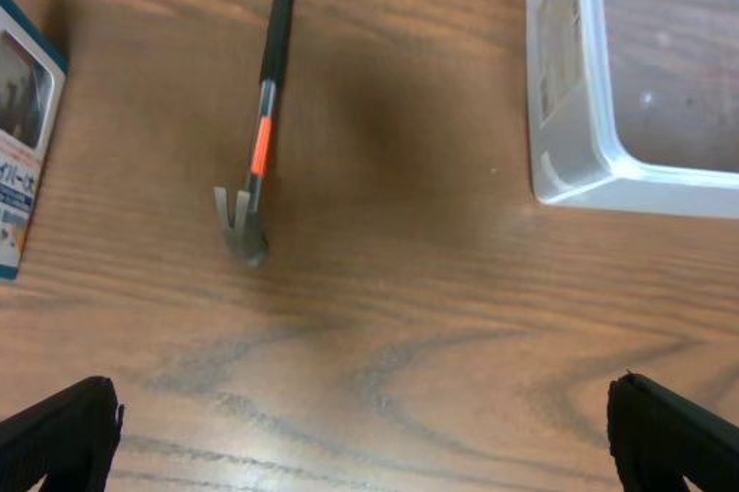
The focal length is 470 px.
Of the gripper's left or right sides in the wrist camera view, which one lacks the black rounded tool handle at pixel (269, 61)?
right

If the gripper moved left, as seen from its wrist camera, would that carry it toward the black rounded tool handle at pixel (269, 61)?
yes

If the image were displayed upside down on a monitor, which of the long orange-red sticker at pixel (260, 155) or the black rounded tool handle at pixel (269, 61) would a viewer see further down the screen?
the black rounded tool handle

